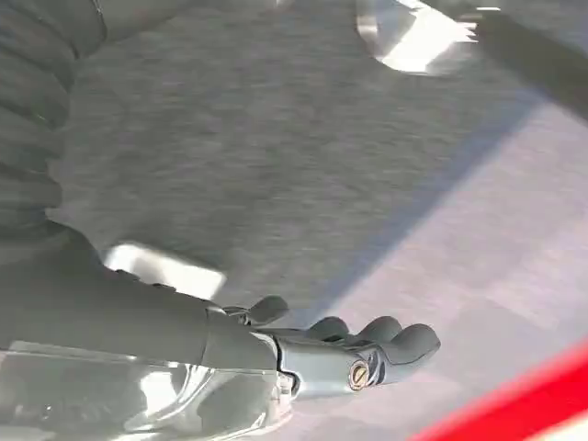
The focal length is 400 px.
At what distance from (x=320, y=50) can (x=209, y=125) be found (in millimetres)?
297

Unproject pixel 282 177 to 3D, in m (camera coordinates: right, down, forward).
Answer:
(-0.026, -0.107, 1.007)

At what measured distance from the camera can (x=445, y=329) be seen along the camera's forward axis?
1.362 m

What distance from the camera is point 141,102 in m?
0.890

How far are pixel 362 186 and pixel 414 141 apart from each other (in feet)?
0.571

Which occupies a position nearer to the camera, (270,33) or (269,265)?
(270,33)

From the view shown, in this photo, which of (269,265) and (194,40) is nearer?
(194,40)

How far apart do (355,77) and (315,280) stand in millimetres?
600

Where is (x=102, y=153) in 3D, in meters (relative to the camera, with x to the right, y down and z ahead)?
(-0.435, -0.153, 0.953)

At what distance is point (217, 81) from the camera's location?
87.2 centimetres

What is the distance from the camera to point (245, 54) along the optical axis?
0.843 m

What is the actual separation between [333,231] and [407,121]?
0.355m

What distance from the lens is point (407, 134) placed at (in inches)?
37.73

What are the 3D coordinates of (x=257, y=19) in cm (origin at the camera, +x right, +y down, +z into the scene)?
(-7.1, -40.3, 80.8)

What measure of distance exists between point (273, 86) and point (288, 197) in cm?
28.1

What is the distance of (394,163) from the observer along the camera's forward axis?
0.998m

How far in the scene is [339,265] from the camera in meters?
1.174

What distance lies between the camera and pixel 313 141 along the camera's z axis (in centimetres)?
95.7

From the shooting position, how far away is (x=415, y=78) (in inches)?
34.83

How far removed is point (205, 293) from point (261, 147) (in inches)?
18.79
